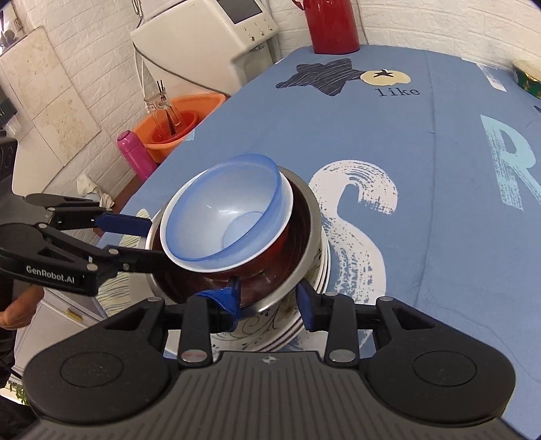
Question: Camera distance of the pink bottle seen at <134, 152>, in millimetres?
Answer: About 601 mm

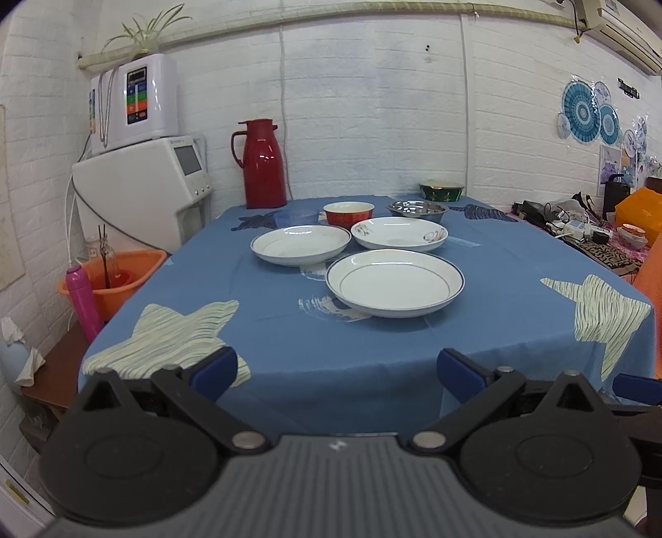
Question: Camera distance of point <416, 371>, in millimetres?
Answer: About 286 mm

